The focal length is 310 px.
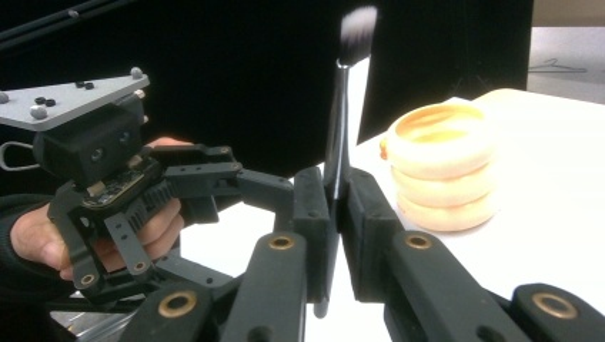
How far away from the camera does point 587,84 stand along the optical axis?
5.488ft

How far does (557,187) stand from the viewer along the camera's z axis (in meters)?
0.303

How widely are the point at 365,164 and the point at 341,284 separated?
199 millimetres

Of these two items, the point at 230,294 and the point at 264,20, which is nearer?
the point at 230,294

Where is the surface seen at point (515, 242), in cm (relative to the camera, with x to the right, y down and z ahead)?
(18.7, 6.3, 27.0)

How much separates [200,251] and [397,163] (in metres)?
0.272

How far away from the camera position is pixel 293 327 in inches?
1.88

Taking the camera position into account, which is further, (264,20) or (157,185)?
(264,20)

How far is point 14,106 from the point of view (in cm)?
16.7

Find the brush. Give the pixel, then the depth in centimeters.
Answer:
(337, 143), 8.4 centimeters

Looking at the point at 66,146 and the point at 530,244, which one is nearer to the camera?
the point at 66,146

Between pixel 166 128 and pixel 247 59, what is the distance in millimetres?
343

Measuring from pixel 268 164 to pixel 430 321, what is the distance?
3.700 feet

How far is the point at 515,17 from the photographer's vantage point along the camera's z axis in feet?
3.794

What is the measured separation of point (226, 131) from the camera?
1.057 m

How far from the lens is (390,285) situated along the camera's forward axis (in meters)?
0.075

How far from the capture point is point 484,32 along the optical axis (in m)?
1.228

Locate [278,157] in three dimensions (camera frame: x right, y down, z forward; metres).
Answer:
(-0.086, -0.051, 1.172)
